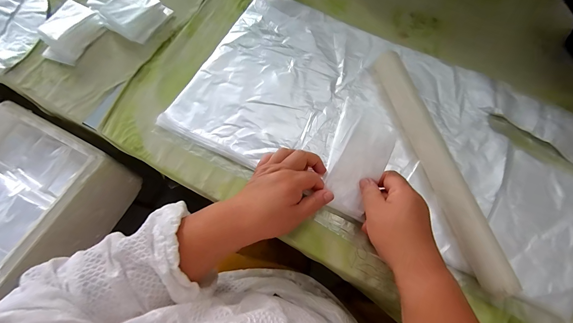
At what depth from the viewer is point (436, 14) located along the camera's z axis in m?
0.50

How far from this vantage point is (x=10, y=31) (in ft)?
1.66

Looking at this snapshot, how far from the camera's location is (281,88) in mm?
449

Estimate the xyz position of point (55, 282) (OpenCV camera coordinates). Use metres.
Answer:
(-0.224, 0.118, 0.258)

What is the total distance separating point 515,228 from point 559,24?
40.1 cm

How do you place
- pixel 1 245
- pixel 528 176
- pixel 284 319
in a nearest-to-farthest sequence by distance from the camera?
pixel 284 319 → pixel 528 176 → pixel 1 245

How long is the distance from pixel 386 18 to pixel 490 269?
0.44m

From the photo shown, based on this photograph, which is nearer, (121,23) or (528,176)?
(528,176)

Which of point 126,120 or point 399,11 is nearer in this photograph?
point 126,120

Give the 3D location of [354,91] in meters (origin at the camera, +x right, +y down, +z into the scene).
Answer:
(0.113, -0.116, 0.444)

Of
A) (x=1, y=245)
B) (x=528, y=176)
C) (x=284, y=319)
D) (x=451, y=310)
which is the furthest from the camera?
(x=1, y=245)

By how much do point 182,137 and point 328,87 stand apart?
0.25 m

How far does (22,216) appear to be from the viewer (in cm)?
44.3

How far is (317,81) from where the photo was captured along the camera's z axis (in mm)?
451

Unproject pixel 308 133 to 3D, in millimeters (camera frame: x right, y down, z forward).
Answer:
(35, -45, 418)

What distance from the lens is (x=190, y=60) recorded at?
0.48 metres

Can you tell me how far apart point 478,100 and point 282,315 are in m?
0.43

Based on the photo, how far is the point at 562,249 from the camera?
34.9 cm

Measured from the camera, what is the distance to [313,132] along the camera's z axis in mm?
418

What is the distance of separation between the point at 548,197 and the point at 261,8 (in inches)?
21.70

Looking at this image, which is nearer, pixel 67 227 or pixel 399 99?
pixel 399 99

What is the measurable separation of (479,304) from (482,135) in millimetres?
241

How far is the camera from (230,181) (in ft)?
1.30
